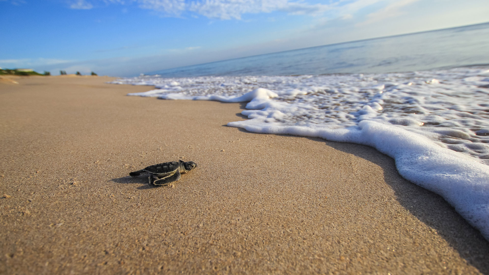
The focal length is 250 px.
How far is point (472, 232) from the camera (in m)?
0.223
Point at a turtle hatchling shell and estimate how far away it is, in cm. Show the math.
Position in the image: (163, 168)
Edge pixels: (144, 169), (179, 165)
Apparent span = √((179 - 144)² + (169 - 165)²) = 35 px
Actual span ≈ 4.1 cm
Depth = focal length × actual span / apparent span = 250 × 4.1 / 35 = 29.3 cm
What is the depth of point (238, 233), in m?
0.222
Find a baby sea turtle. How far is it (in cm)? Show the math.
Position in the image: (165, 172)
Edge pixels: (129, 175), (196, 166)
Apparent span = √((196 - 129)² + (175 - 166)²) = 68 px
Actual span ≈ 7.6 cm
Depth = focal length × actual span / apparent span = 250 × 7.6 / 68 = 27.9 cm
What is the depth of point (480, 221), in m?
0.228
